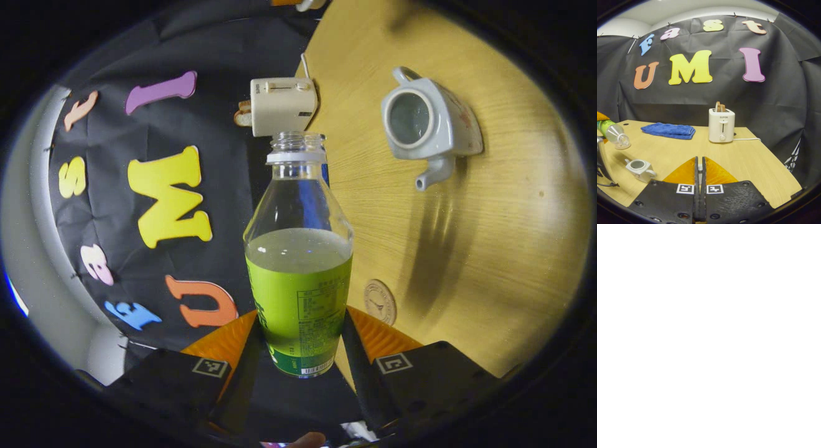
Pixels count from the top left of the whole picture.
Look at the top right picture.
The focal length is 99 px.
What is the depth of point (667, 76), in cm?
74.0
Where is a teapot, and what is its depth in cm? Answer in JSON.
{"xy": [640, 169], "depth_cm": 17.0}
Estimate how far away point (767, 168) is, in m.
0.230
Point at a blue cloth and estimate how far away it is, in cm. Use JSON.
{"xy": [668, 130], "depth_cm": 59.1}
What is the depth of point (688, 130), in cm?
59.4
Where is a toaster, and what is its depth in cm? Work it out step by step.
Position in the image: (721, 125)
Edges: (708, 125), (734, 126)
Apparent span = √((734 − 708)² + (126 − 125)²) = 26 px
Actual span ≈ 12.5 cm
Distance from the camera = focal length × actual span ÷ apparent span = 99 × 12.5 ÷ 26 = 47.6 cm
